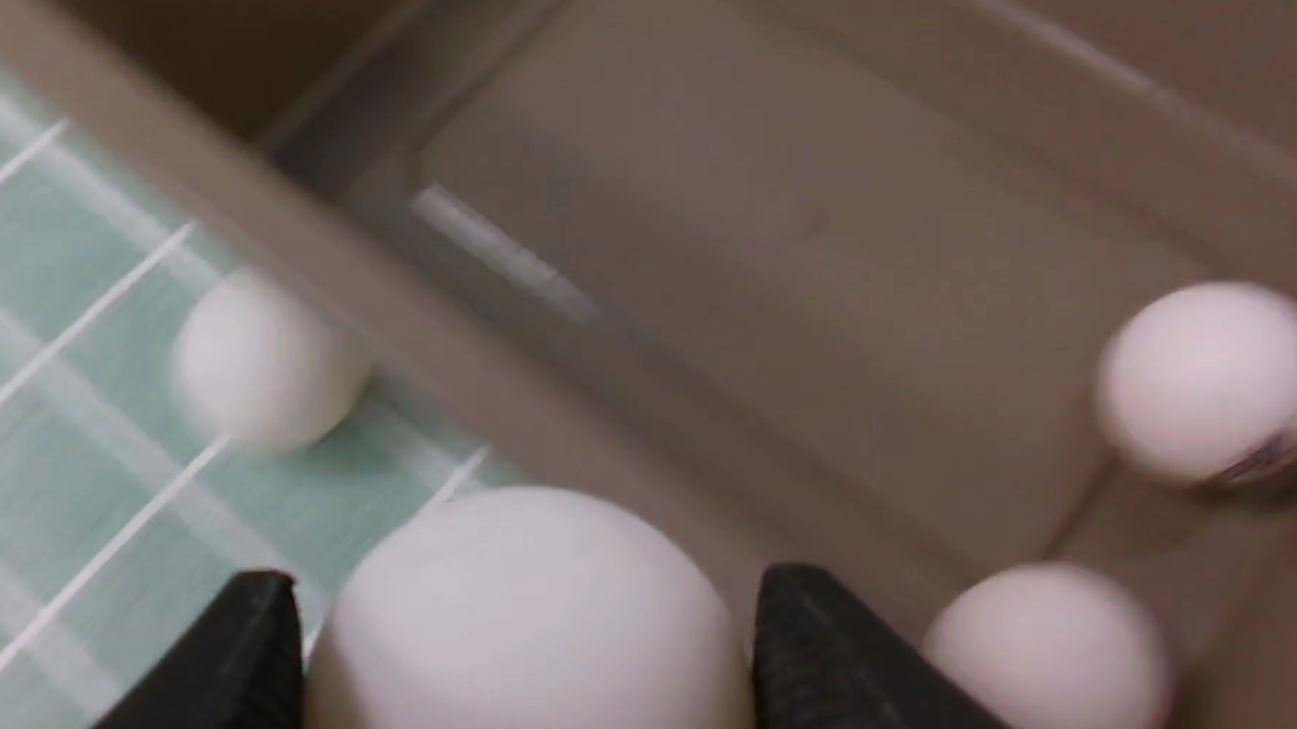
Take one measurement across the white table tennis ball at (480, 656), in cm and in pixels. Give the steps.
True size ≈ 3.7 cm
Edge pixels: (313, 656), (743, 656)
Size in pixels = 743 − 313 = 430 px
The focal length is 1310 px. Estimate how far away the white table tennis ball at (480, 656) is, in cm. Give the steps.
Distance from the camera = focal length × true size ÷ size in pixels = 1310 × 3.7 ÷ 430 = 11.3 cm
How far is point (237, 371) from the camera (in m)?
0.281
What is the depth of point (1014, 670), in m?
0.232
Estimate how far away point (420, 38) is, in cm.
33.1
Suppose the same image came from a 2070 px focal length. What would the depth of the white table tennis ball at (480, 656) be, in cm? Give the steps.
Distance from the camera = focal length × true size ÷ size in pixels = 2070 × 3.7 ÷ 430 = 17.8 cm
